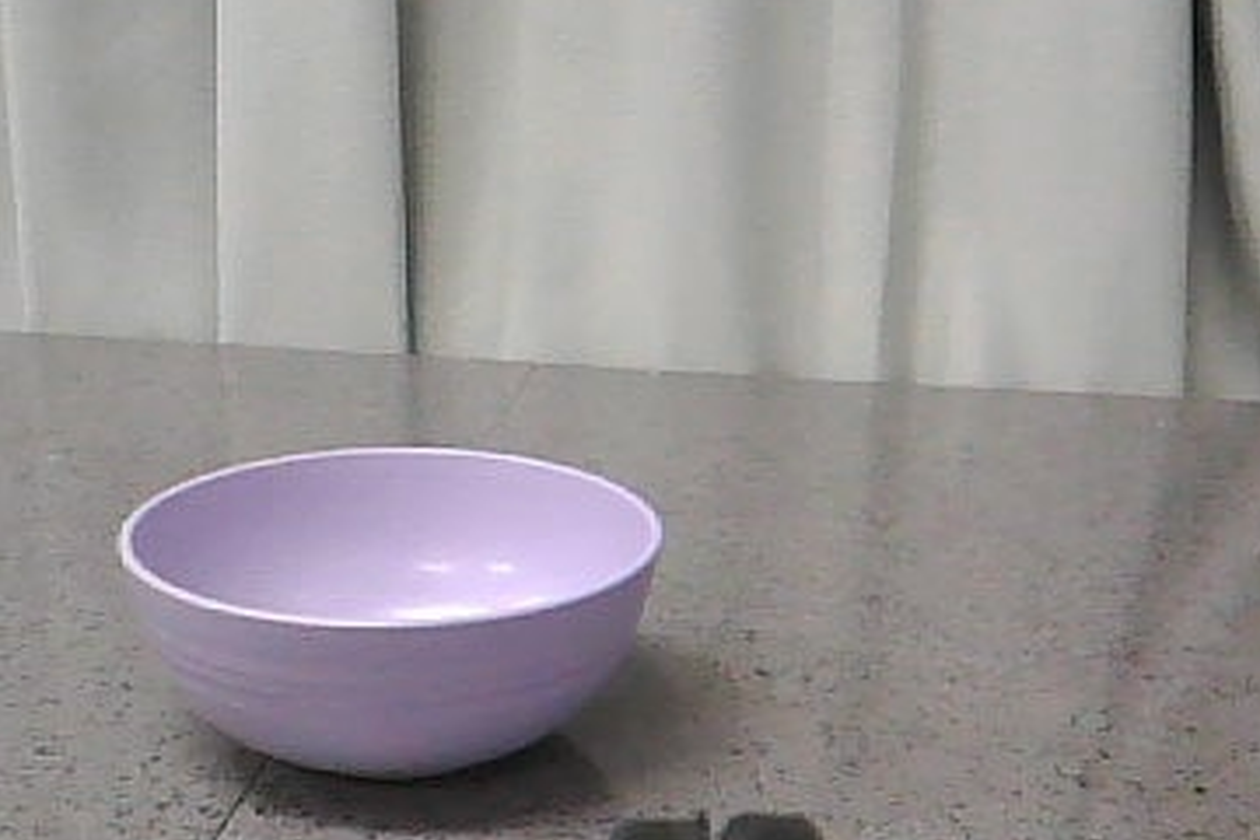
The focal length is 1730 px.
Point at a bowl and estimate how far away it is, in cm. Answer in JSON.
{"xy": [428, 551], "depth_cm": 50.0}
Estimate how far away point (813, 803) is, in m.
0.434
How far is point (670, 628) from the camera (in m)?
0.537
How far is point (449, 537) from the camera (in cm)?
50.1
